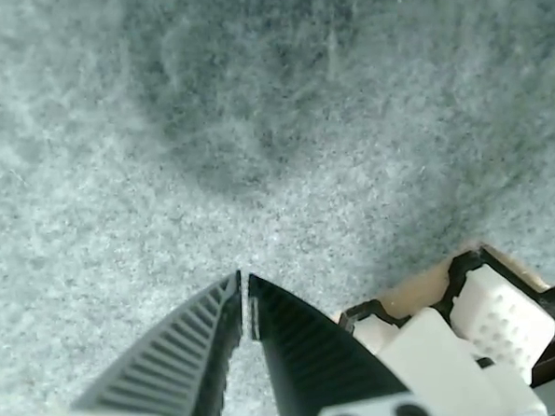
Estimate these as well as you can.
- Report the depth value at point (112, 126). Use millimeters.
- 127 millimeters.
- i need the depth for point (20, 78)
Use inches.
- The camera is 4.5 inches from point (20, 78).
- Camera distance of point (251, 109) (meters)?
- Looks like 0.132 meters.
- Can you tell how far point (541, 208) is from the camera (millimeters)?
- It's 182 millimeters away.
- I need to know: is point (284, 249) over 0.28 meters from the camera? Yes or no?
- no
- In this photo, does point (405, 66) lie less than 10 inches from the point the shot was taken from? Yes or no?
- yes
